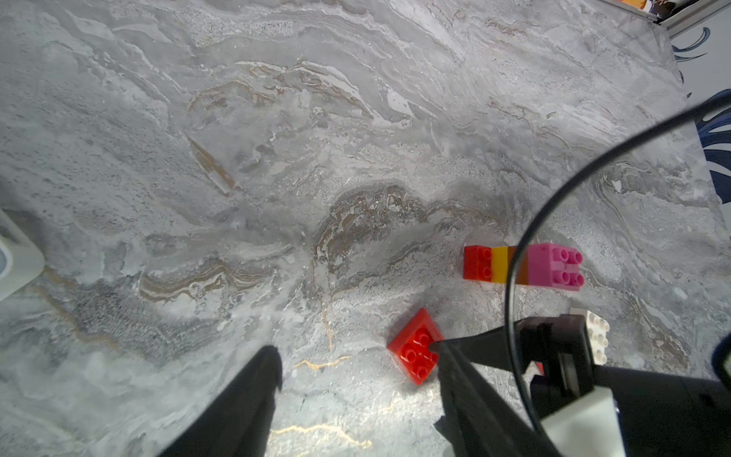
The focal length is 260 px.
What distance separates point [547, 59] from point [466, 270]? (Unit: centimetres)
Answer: roughly 32.9 centimetres
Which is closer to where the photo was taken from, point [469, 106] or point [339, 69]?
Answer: point [339, 69]
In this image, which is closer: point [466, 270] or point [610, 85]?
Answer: point [466, 270]
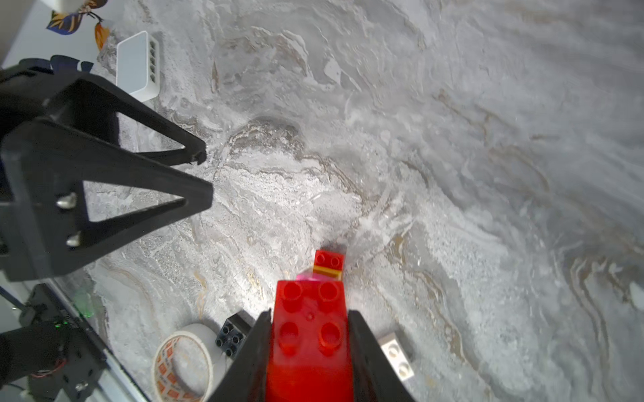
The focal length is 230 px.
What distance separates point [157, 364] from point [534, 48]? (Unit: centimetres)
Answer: roughly 55.3 centimetres
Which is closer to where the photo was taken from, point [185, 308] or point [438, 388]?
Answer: point [438, 388]
